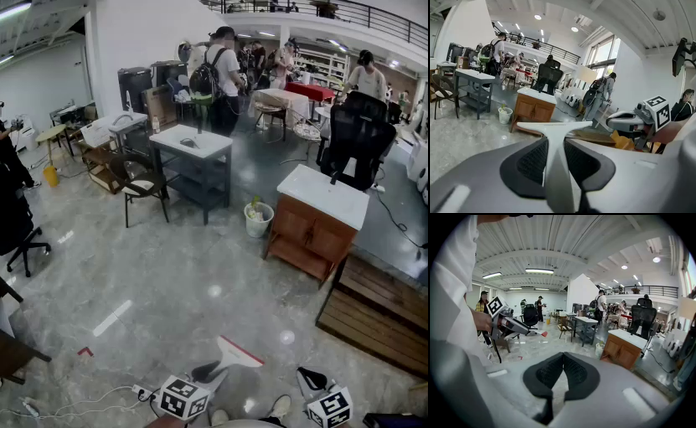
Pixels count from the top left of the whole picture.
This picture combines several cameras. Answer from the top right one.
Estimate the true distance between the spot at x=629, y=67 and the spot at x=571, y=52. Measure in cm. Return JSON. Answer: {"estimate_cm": 541.9}
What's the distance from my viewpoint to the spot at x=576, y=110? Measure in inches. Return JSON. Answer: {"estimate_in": 131.5}
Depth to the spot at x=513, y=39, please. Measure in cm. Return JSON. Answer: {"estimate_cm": 483.2}
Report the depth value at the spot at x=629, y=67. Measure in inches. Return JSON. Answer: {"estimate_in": 83.5}
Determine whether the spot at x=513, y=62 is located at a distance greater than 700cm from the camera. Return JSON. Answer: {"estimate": false}
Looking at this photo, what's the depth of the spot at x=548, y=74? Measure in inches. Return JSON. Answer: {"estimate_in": 62.4}
